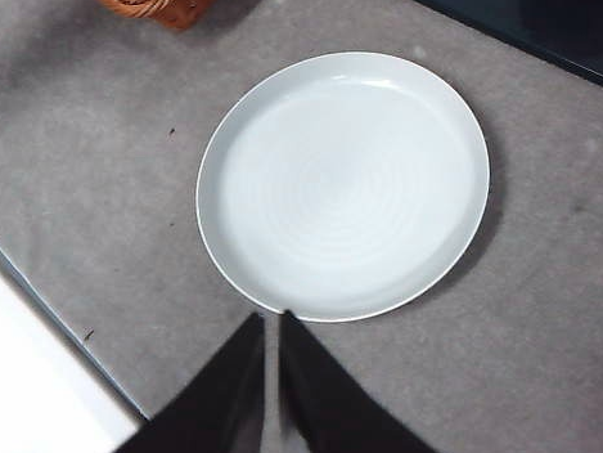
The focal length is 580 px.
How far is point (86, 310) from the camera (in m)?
0.397
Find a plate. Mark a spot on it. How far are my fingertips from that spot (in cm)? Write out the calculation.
Where the fingertips would meet: pixel (273, 330), depth ≈ 12.3 cm
Plate: pixel (342, 187), depth ≈ 37.4 cm
Ahead = object depth − fingertip depth = 37.4 − 12.3 = 25.1 cm
Right of the fingertips ≈ 4.7 cm
Down from the fingertips ≈ -3.2 cm
Total distance = √(ahead² + right² + down²) = √(25.1² + 4.7² + (-3.2)²) = 25.7 cm
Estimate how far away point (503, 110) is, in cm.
36.7
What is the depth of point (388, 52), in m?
0.410
